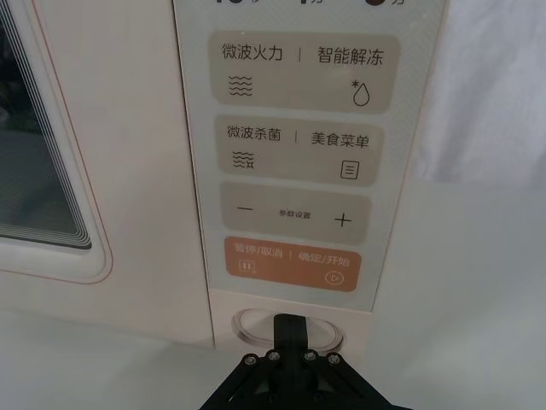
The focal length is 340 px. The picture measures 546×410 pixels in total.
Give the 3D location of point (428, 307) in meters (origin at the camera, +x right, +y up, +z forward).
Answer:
(0.114, -0.073, 0.244)

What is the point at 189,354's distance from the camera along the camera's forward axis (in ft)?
0.681

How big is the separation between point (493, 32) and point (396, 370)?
0.408m

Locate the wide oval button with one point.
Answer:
(252,325)

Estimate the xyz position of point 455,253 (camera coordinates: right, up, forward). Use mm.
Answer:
(162, -41, 294)

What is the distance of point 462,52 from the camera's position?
0.411 metres

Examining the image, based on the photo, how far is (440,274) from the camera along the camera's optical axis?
27.2 cm

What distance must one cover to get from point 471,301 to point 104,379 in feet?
0.833

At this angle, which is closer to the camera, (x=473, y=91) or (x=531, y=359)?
(x=531, y=359)

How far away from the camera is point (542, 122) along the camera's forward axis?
0.433 m

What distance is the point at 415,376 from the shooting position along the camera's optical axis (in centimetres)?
19.9

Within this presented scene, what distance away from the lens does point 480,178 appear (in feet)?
1.575

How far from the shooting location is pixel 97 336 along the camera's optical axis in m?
0.218

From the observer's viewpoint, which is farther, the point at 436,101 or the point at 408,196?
the point at 436,101

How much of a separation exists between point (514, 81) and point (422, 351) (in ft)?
1.253

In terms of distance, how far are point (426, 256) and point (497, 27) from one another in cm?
30.4

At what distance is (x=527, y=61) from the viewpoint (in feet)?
1.325
